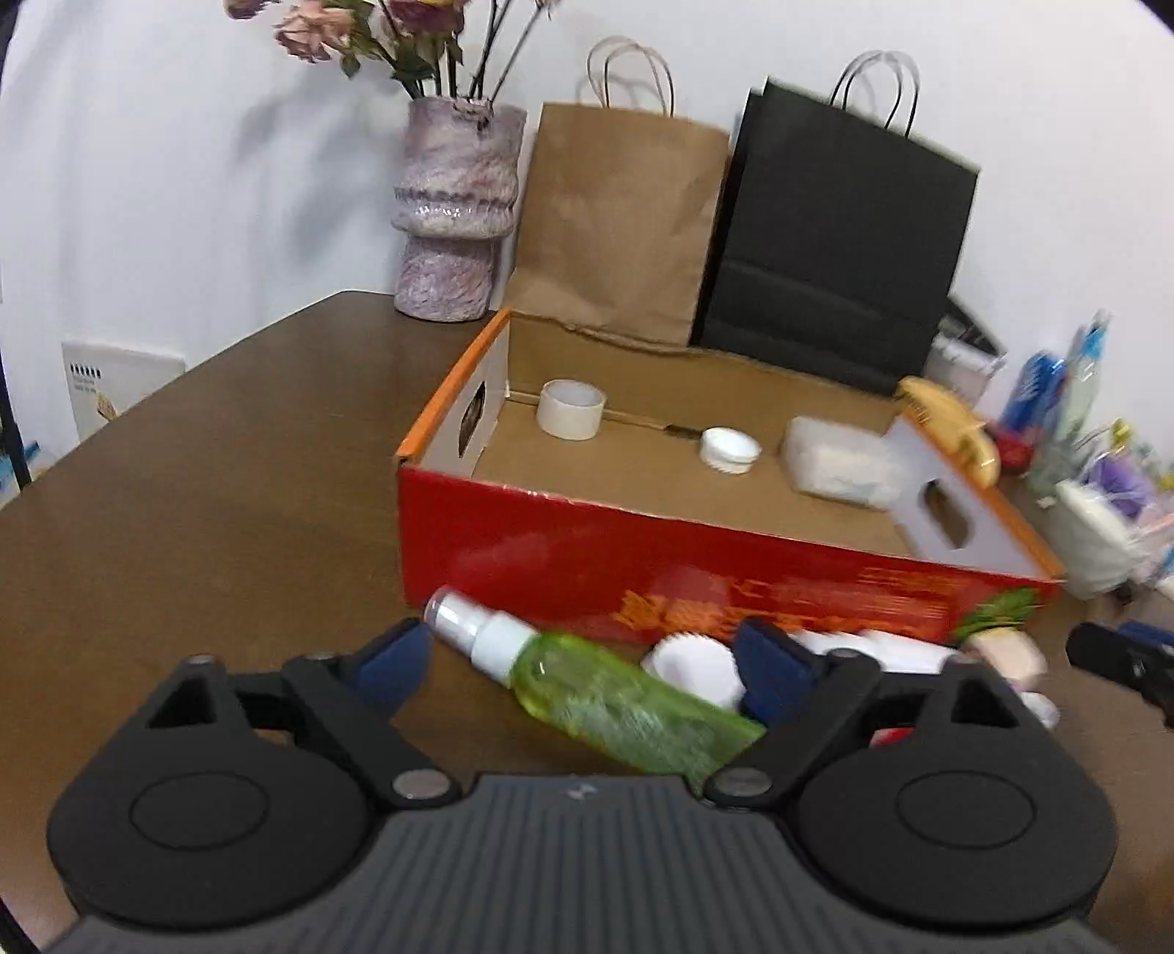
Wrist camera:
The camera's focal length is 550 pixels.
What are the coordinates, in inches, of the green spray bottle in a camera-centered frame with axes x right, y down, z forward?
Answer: (0.5, 2.8, 6.9)
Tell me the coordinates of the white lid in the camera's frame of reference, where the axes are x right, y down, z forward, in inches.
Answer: (3.9, -1.1, 14.9)
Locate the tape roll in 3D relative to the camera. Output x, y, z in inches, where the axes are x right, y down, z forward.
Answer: (-0.4, -2.1, 14.4)
